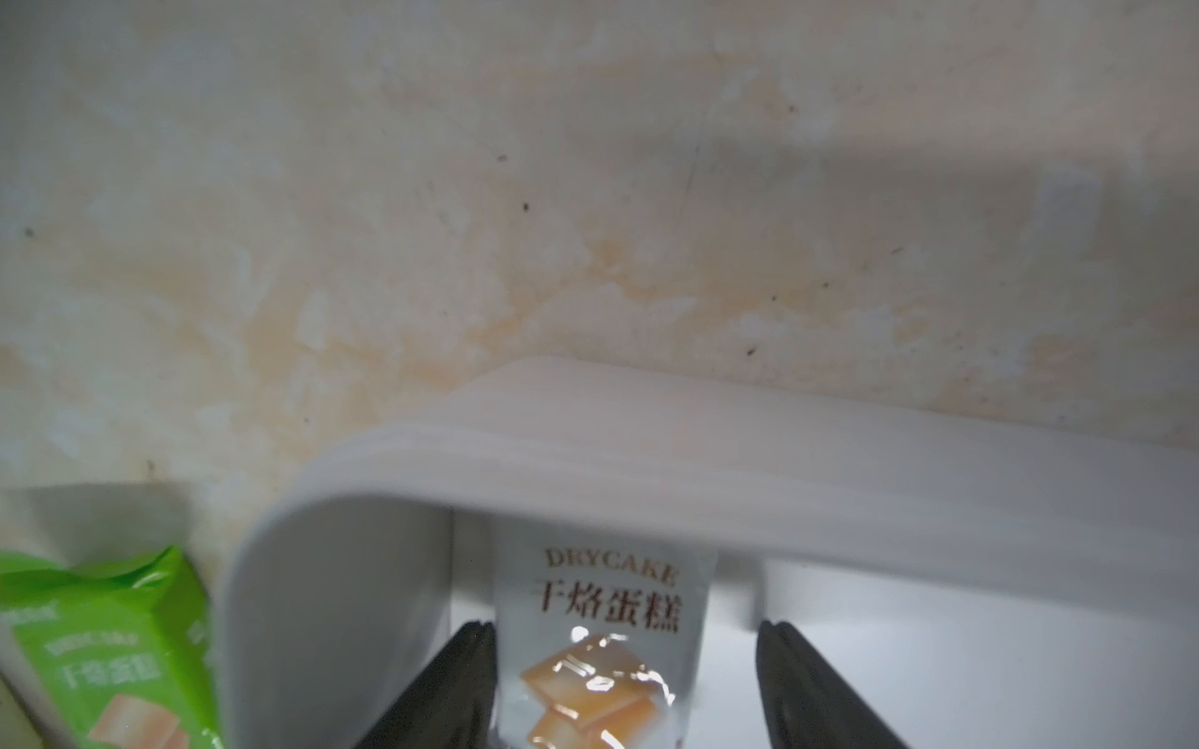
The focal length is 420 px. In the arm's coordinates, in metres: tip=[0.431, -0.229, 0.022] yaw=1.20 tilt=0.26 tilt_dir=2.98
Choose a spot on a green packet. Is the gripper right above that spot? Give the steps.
Green packet: pixel (122, 703)
Spot straight below the gripper: (609, 626)
Offset right in the picture ≈ -0.127 m
Offset up in the picture ≈ -0.027 m
Picture right, in the arm's axes = (cos(yaw), sin(yaw)) = (cos(1.20), sin(1.20)) = (0.362, 0.932)
Picture up, in the arm's axes = (-sin(yaw), cos(yaw)) = (-0.932, 0.362)
Move = offset right × picture right + offset up × picture up = -0.127 × (0.362, 0.932) + (-0.027) × (-0.932, 0.362) = (-0.021, -0.128) m
Goal = tip + move = (0.431, -0.229) + (-0.021, -0.128) = (0.410, -0.357) m
Length of the move = √((-0.021)² + (-0.128)²) = 0.130 m
Lined up (within 0.02 m)? 0.130 ≥ 0.02, so no
